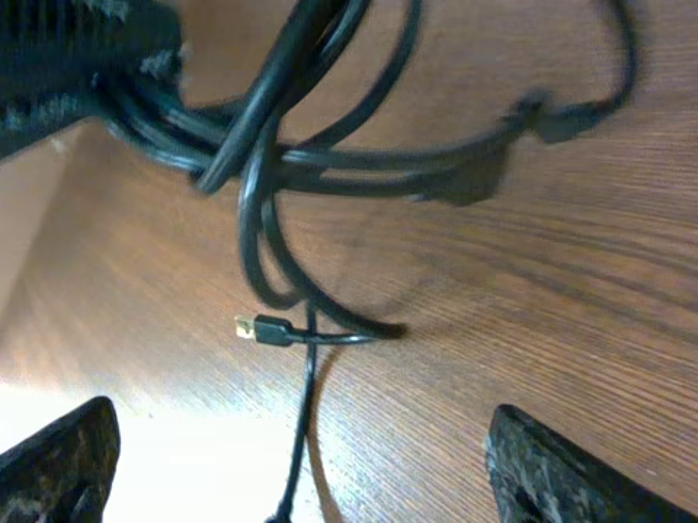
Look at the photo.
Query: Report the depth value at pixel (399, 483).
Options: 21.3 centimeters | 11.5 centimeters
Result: 21.3 centimeters
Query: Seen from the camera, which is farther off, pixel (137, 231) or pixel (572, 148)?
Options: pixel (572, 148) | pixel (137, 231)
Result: pixel (137, 231)
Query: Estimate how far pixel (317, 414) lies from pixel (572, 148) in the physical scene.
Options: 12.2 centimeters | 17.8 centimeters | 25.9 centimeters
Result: 17.8 centimeters
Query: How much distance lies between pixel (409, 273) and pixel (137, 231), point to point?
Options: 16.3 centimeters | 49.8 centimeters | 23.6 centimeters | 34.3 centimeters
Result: 34.3 centimeters
